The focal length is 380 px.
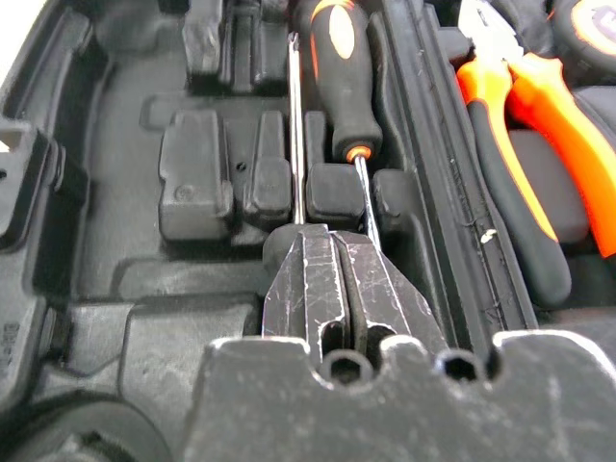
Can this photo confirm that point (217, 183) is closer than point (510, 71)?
Yes

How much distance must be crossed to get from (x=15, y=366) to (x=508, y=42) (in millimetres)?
203

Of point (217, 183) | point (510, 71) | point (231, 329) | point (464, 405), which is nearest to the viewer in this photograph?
point (464, 405)

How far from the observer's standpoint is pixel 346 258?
0.079 m

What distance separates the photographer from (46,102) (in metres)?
0.126

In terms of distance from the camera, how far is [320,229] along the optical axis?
0.311 ft

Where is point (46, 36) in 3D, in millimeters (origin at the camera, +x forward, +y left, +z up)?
(138, 94, 70)

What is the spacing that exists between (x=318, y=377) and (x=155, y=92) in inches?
5.70

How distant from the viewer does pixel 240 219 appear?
4.74 inches

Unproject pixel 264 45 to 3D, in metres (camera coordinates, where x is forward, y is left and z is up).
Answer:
(0.160, 0.017, 0.077)

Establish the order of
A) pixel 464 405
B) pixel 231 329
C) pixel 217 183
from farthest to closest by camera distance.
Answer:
pixel 217 183 > pixel 231 329 > pixel 464 405

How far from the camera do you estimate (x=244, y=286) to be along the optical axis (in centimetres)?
11.8

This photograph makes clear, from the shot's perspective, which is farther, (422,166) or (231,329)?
(422,166)

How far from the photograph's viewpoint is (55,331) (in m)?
0.098

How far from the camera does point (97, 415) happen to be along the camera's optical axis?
0.303ft

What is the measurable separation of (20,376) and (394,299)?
0.297 ft

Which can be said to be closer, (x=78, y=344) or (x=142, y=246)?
(x=78, y=344)

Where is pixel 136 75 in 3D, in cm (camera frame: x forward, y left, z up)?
(15.7, 7.0, 6.3)

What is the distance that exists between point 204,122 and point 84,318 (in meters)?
0.071

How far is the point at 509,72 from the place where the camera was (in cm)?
15.0

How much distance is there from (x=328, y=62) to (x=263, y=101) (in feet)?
0.100

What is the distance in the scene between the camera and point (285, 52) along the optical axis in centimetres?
16.1
